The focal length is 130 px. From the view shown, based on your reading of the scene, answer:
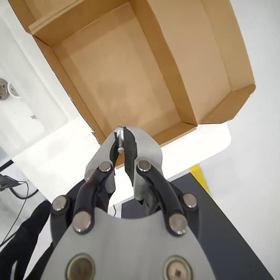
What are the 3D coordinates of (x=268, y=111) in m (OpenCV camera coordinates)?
(1.137, -0.252, 1.120)

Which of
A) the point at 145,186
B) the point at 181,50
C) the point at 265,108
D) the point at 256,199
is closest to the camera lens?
the point at 145,186

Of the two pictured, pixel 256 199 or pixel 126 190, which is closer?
pixel 126 190

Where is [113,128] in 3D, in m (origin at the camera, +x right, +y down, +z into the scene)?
(-0.075, -0.030, 0.338)

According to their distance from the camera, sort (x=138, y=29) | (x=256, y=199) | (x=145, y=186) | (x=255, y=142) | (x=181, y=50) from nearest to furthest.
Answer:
(x=145, y=186) < (x=181, y=50) < (x=138, y=29) < (x=255, y=142) < (x=256, y=199)

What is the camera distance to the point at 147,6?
0.714ft

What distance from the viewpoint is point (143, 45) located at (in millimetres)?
285

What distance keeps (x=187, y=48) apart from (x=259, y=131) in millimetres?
1361

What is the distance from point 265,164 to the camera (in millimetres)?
1302

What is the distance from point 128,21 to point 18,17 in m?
0.214

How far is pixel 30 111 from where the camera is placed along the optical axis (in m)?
0.303

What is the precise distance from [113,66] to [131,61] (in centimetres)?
4.6

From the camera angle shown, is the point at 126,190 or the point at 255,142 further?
the point at 255,142

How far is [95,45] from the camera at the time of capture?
274mm

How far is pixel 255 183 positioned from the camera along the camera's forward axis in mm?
1376

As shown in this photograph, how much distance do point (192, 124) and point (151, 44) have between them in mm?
207

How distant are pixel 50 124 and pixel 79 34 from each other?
23.0 cm

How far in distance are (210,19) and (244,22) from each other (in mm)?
1014

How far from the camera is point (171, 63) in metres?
0.257

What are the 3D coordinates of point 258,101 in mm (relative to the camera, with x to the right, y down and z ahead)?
(1020, -327, 1090)

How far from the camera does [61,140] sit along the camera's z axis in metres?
0.334

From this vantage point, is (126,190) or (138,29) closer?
(138,29)

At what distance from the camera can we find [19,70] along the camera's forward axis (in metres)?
0.272
